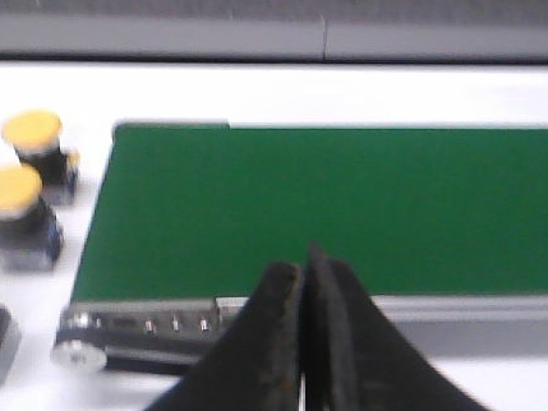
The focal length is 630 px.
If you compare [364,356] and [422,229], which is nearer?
[364,356]

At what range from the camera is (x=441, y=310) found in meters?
0.354

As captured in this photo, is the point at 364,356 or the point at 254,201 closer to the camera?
the point at 364,356

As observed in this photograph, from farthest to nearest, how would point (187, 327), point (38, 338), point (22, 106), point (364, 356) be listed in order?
point (22, 106) > point (38, 338) > point (187, 327) > point (364, 356)

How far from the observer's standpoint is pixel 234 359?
80 mm

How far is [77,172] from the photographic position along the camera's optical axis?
479 mm

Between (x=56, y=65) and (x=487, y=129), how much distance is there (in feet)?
1.303

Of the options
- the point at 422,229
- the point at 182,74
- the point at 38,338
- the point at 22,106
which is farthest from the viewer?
the point at 182,74

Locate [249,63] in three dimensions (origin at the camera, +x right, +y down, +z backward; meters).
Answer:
(-0.024, -0.140, -0.612)

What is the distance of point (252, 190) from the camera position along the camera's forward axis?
0.400m

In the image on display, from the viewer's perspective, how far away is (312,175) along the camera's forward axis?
1.346 ft

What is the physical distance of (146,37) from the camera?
58.7 centimetres

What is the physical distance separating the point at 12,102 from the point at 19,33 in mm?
72

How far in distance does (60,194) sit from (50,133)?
5.5cm

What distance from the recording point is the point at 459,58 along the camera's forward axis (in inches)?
24.10

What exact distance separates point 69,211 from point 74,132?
0.289ft

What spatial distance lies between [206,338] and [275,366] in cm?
28.0

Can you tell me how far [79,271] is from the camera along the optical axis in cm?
35.7

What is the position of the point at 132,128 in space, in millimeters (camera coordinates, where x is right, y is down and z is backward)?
(-98, -54, -437)

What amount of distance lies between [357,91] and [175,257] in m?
0.291

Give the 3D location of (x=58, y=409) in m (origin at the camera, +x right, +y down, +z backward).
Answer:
(-0.123, 0.116, -0.379)

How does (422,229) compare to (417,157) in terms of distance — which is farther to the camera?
(417,157)

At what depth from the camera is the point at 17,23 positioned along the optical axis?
22.55 inches
